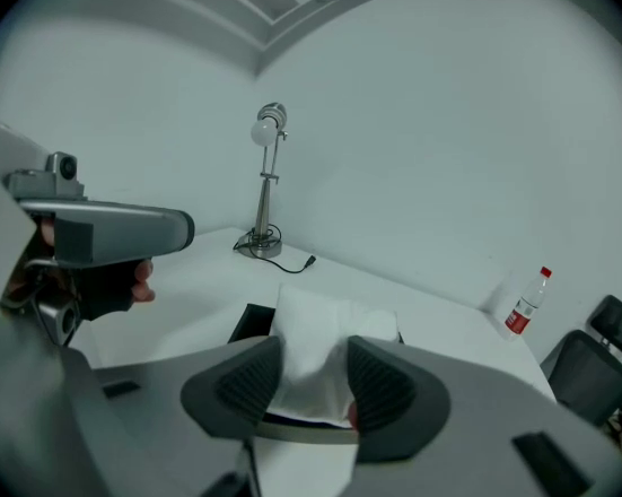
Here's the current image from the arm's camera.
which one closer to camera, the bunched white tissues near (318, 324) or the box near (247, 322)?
The bunched white tissues, by the look of it.
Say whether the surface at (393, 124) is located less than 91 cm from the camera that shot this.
Yes.
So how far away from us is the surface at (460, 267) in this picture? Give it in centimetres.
Maybe 42.1 cm.
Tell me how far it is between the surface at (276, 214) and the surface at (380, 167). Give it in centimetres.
Looks like 41.9 cm.
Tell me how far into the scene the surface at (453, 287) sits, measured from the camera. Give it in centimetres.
It's about 44.1 cm away.
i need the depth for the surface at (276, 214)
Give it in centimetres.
Maybe 67.1 cm.
